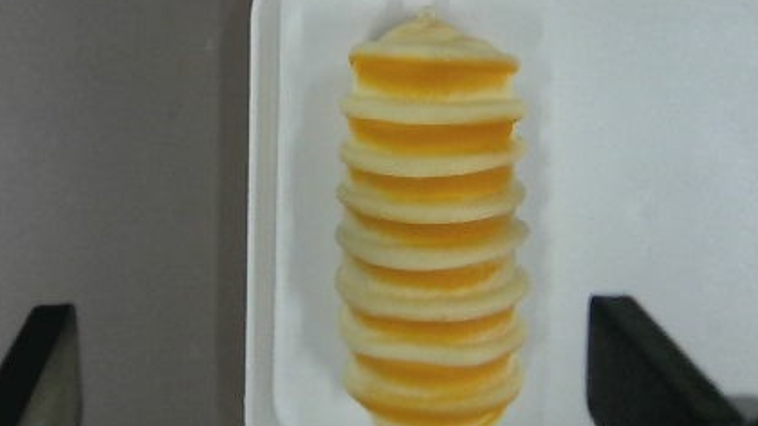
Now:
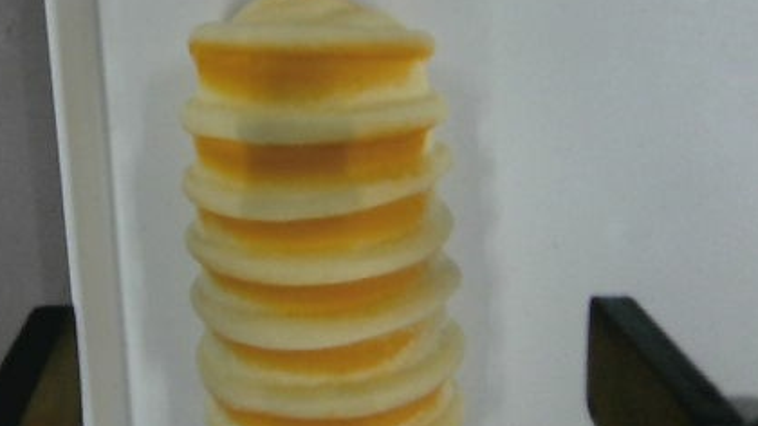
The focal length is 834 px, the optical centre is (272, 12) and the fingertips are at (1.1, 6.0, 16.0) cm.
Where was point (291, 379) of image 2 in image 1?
[413, 293]
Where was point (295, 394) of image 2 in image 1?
[415, 303]
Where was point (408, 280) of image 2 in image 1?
[497, 226]
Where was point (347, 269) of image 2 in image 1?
[458, 214]
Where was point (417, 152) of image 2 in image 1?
[507, 136]
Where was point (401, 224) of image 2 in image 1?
[495, 185]
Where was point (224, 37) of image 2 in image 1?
[381, 51]
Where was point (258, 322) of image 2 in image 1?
[392, 250]
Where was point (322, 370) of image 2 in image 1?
[436, 286]
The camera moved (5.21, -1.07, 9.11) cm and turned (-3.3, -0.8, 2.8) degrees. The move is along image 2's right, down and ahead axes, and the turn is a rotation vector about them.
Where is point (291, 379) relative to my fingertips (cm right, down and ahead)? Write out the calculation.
Same point in image 1: (413, 293)
Lens distortion: small
Corrected for the turn = (413, 293) rotated by (3.3, 0.8, -2.8) degrees = (435, 234)
Shift in y = 234 − 379 = -145 px
Pixels from centre = 234 − 12 = 222 px
Depth = (focal length × move down − pixels from centre × move ahead) / shift = (834 × (-1.07) − 222 × 9.11) / (-145) = (-892.38 − 2022.42) / (-145) = -2914.8 / (-145) = 20.1 cm
Right of the camera = (x − centre x) × depth / focal length = (291 − 272) × 20.1 / 834 = 0.5 cm
Down from the camera = (y − centre y) × depth / focal length = (379 − 12) × 20.1 / 834 = 8.8 cm
From the fingertips = (right, down, depth) − fingertips = (0.5, 8.8, 20.1) − (1.1, 6.0, 16.0) = (-0.6, 2.8, 4.1) cm
Between the fingers? no
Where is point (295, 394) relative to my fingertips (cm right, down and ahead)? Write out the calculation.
Same point in image 1: (415, 303)
Lens distortion: small
Corrected for the turn = (415, 303) rotated by (3.3, 0.8, -2.8) degrees = (437, 243)
Shift in y = 243 − 394 = -151 px
Pixels from centre = 243 − 12 = 231 px
Depth = (focal length × move down − pixels from centre × move ahead) / shift = (834 × (-1.07) − 231 × 9.11) / (-151) = (-892.38 − 2104.41) / (-151) = -2996.79 / (-151) = 19.8 cm
Right of the camera = (x − centre x) × depth / focal length = (295 − 272) × 19.8 / 834 = 0.5 cm
Down from the camera = (y − centre y) × depth / focal length = (394 − 12) × 19.8 / 834 = 9.1 cm
From the fingertips = (right, down, depth) − fingertips = (0.5, 9.1, 19.8) − (1.1, 6.0, 16.0) = (-0.6, 3.1, 3.8) cm
Between the fingers? no
